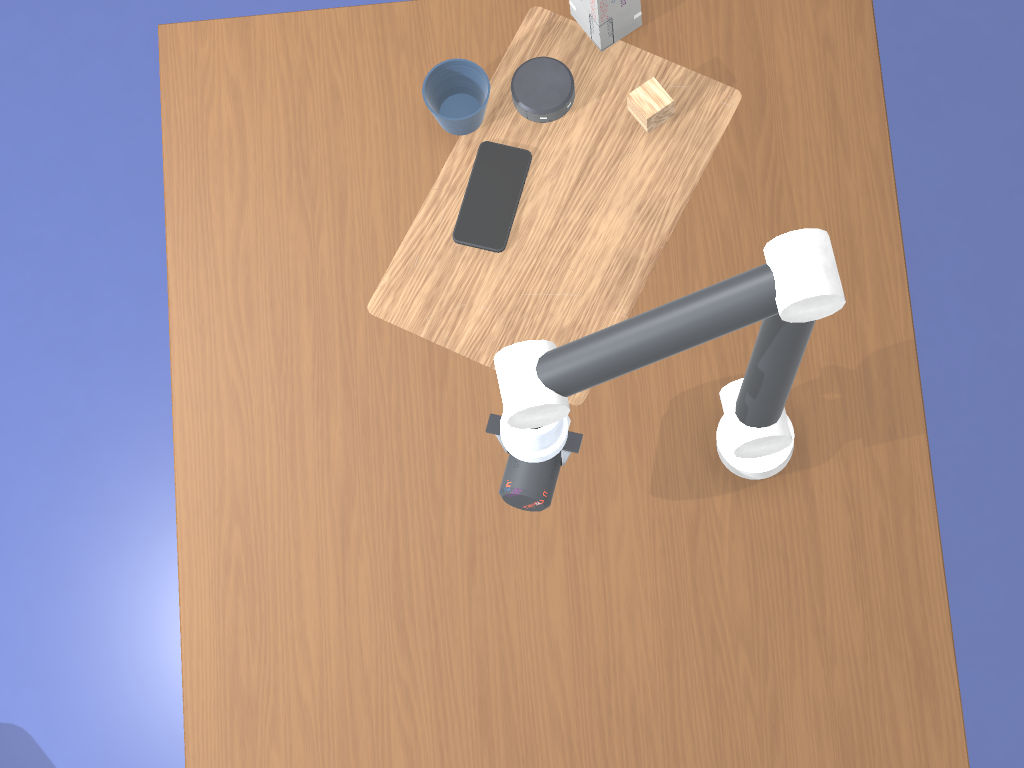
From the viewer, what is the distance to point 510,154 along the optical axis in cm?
416.9

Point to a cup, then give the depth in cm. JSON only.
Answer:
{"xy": [457, 95], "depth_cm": 420.9}

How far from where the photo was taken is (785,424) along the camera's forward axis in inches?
153.22

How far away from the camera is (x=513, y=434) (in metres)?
3.751

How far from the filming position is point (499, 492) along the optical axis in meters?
3.882

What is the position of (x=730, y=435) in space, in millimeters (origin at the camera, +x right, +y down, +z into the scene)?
(273, 64, 3905)

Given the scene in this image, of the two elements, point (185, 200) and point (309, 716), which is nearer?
point (309, 716)

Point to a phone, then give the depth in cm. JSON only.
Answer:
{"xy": [492, 196], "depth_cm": 415.0}

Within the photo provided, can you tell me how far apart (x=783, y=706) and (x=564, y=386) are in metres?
0.551

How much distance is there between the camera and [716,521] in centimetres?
398.2

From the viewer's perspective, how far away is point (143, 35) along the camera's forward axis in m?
5.080

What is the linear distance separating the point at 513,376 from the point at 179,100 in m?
0.833

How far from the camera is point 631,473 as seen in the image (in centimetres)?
401.2

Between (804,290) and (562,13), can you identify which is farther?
(562,13)

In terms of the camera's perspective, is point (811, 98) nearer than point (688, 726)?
No

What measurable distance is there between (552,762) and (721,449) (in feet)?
1.485

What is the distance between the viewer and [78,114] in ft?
16.529

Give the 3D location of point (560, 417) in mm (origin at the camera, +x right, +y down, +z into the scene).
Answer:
(57, 39, 3679)

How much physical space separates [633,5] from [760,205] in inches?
12.48
